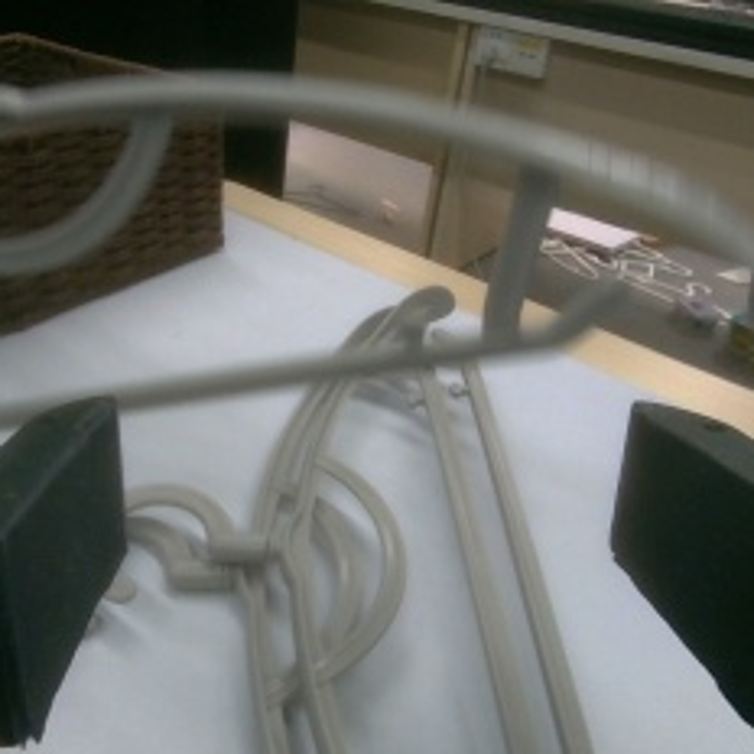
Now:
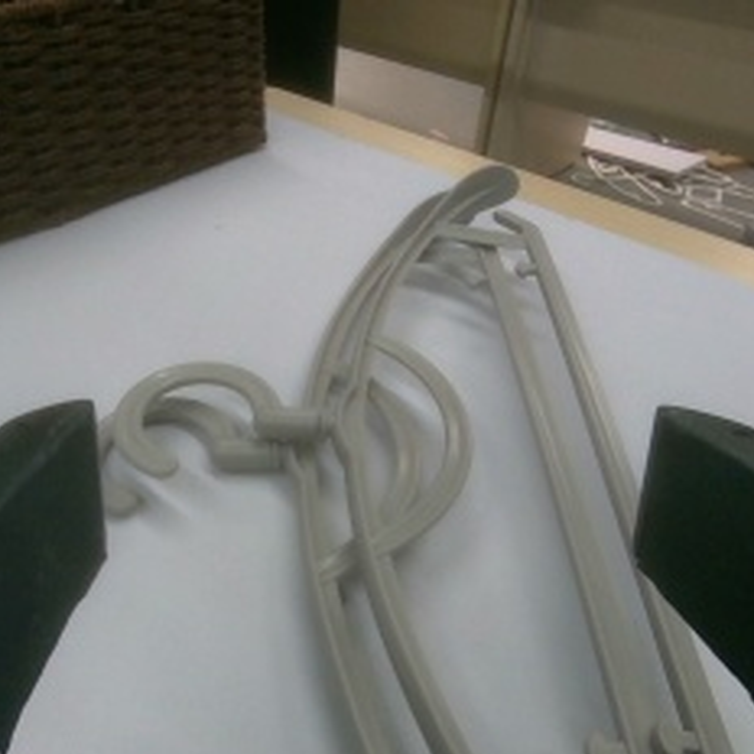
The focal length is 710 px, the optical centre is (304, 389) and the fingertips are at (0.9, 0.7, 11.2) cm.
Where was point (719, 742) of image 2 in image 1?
out of view
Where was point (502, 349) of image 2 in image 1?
[435, 463]
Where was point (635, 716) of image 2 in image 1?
out of view
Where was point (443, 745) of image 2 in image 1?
out of view
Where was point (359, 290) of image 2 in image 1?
[307, 406]
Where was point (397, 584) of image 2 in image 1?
[335, 711]
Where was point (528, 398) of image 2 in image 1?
[456, 513]
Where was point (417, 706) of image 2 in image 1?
out of view
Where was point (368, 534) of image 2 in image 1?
[311, 660]
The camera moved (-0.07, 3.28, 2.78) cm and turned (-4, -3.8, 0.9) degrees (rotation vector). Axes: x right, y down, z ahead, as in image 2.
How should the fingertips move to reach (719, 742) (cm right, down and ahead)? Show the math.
Same point in image 1: out of view, so can't triangulate
Estimated depth ~ 19.1 cm
Right of the camera ~ 11.3 cm
Down from the camera ~ 9.6 cm
From the fingertips = (right, down, depth) - fingertips = (11.3, 9.6, 19.1) - (0.9, 0.7, 11.2) = (10.4, 8.9, 7.9) cm
Between the fingers? no
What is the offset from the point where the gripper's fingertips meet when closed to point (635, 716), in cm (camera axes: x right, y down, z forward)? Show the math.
Same point in image 1: out of view, so can't triangulate
Estimated depth ~ 19.3 cm
Right of the camera ~ 9.1 cm
Down from the camera ~ 9.0 cm
From the fingertips = (right, down, depth) - fingertips = (9.1, 9.0, 19.3) - (0.9, 0.7, 11.2) = (8.2, 8.3, 8.1) cm
Between the fingers? no
